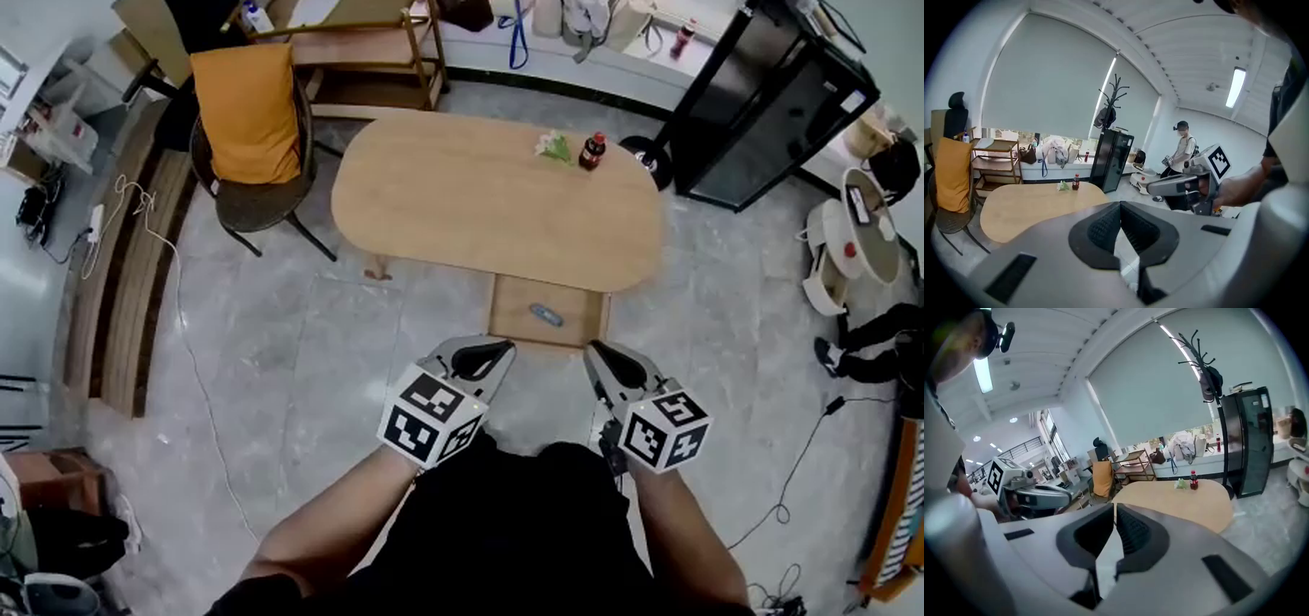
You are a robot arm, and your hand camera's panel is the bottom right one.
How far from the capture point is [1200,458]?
0.96 metres

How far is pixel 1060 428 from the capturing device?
9.635 feet

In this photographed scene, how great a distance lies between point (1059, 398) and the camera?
6.911 feet

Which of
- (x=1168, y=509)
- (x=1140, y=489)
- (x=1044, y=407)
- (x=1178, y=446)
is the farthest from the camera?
(x=1044, y=407)

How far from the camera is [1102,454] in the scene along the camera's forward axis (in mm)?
1825

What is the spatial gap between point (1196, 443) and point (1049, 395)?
11.429ft

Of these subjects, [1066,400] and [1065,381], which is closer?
[1065,381]

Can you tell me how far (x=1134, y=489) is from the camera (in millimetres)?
953

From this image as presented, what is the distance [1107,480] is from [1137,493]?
0.48 meters

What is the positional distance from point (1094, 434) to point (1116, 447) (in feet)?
1.96

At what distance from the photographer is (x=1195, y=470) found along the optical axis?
1.07 m

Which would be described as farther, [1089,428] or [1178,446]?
[1089,428]

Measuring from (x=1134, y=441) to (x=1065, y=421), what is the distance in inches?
89.63

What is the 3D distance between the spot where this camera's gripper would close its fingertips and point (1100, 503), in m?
1.09

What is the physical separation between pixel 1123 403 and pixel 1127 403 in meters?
0.07

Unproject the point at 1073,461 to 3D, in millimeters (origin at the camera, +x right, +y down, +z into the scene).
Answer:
(-1332, 56, 2581)

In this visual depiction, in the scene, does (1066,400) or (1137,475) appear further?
(1066,400)

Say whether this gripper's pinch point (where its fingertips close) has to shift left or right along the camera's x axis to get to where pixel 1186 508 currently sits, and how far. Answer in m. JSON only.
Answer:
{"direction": "right", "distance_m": 0.473}

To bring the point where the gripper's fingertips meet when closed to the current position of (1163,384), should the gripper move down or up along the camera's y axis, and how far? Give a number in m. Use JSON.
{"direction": "up", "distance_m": 1.123}

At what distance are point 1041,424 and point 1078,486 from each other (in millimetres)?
5601

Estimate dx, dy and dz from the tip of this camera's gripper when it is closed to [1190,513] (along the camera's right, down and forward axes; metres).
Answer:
(0.474, 0.286, 0.332)

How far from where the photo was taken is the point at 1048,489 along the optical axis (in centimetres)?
18.1

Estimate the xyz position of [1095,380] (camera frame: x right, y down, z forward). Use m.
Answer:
(-0.470, -1.704, 1.555)

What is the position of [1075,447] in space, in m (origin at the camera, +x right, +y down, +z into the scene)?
(-1.333, -0.408, 2.780)

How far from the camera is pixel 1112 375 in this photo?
4.304 ft

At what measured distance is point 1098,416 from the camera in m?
1.74

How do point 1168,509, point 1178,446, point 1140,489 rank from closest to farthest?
point 1168,509, point 1140,489, point 1178,446
